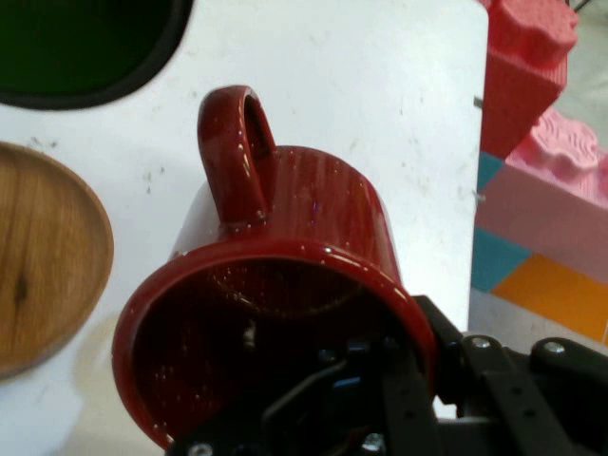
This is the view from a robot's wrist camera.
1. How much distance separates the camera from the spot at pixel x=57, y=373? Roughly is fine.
29 centimetres
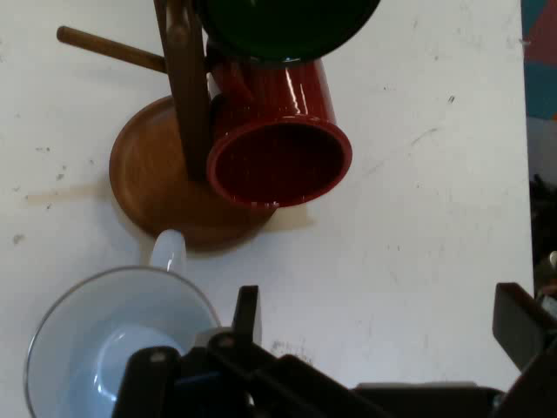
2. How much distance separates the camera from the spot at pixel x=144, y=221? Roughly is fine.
42 centimetres
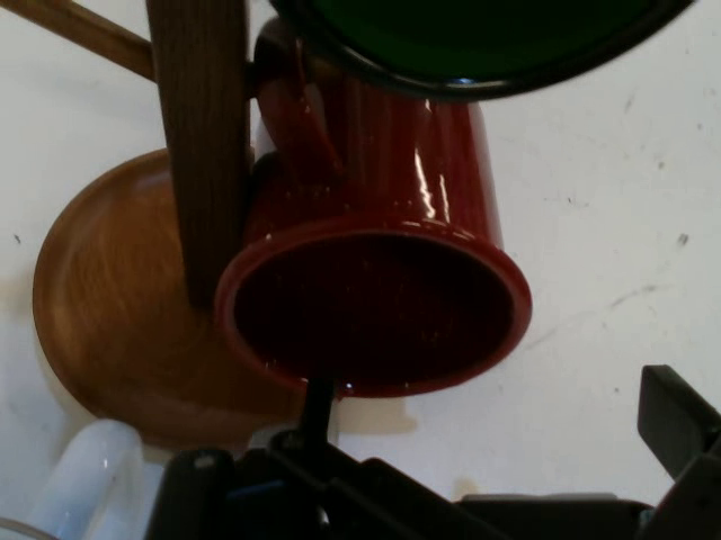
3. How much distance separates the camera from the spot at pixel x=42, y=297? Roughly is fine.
28 centimetres
